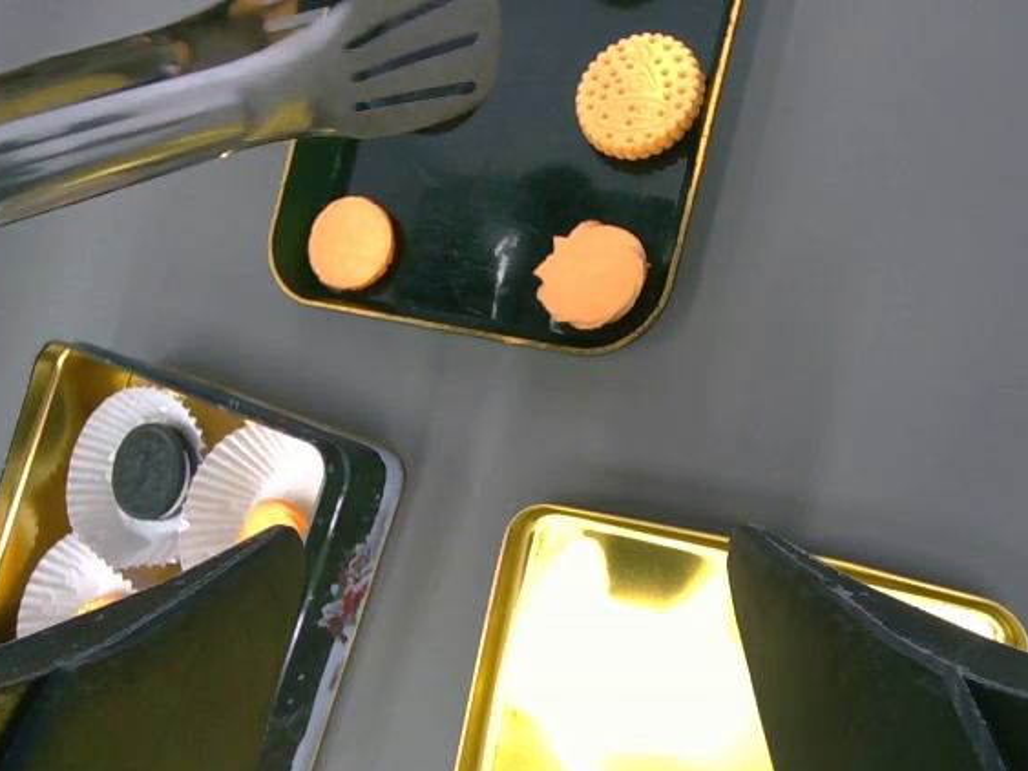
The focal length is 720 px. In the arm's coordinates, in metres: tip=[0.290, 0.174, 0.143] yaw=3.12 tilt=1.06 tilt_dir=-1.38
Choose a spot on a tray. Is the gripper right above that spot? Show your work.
Tray: at (614, 757)
Spot straight below the gripper: (639, 546)
Offset right in the picture ~ -0.010 m
Offset up in the picture ~ -0.078 m
Picture right, in the arm's axes = (cos(yaw), sin(yaw)) = (cos(3.12), sin(3.12)) = (-1.000, 0.022)
Picture up, in the arm's axes = (-sin(yaw), cos(yaw)) = (-0.022, -1.000)
Move = offset right * picture right + offset up * picture up = -0.010 * (-1.000, 0.022) + (-0.078) * (-0.022, -1.000) = (0.012, 0.078) m
Target = tip + move = (0.290, 0.174) + (0.012, 0.078) = (0.302, 0.252) m
Distance to move = sqrt(0.012**2 + 0.078**2) = 0.079 m
Lined up (within 0.02 m)? 0.079 >= 0.02, so no
